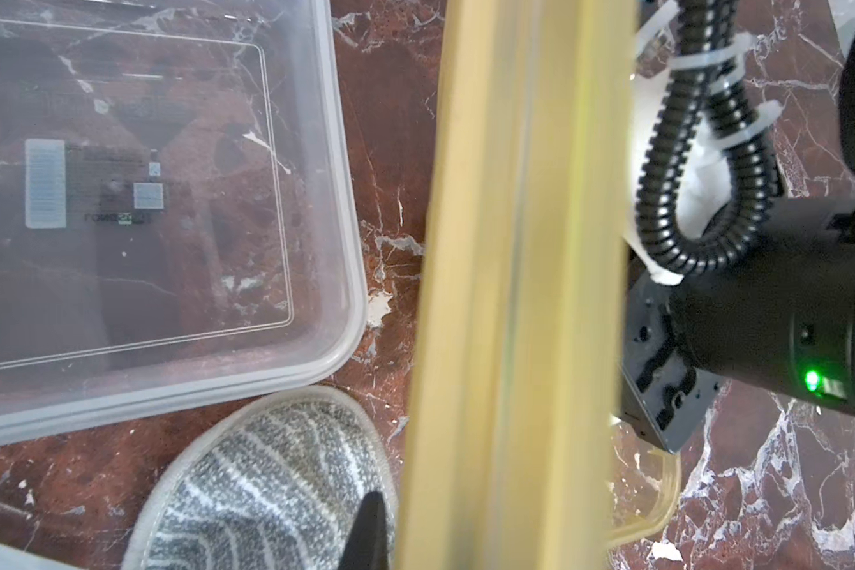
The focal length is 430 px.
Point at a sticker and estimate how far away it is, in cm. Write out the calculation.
Pixel: (45, 151)
Endpoints: (45, 139), (45, 228)
Size in the image = 228 - 139 = 89 px
Physical size ≈ 3.5 cm
Depth = focal length * physical size / size in the image = 430 * 3.5 / 89 = 16.9 cm
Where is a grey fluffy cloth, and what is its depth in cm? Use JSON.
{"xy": [241, 531], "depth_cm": 16.8}
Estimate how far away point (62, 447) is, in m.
0.168
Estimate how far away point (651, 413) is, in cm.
14.4
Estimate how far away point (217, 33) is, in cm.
21.1
